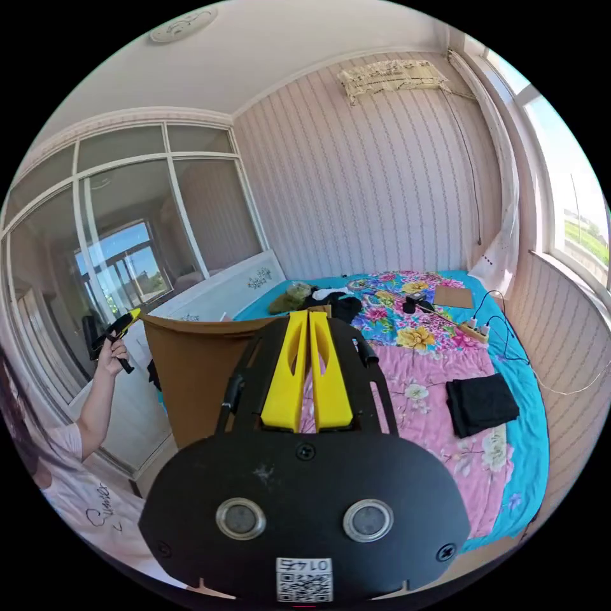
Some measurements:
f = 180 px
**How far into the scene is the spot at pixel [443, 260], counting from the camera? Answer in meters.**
1.334 m.

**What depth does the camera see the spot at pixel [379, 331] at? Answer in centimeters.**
96.3 cm.

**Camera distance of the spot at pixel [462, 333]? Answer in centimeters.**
72.7 cm.

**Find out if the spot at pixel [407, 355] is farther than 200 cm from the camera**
No.

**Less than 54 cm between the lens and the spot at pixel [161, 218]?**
No.

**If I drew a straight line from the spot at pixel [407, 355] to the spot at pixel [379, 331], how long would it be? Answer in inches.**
9.4 in.

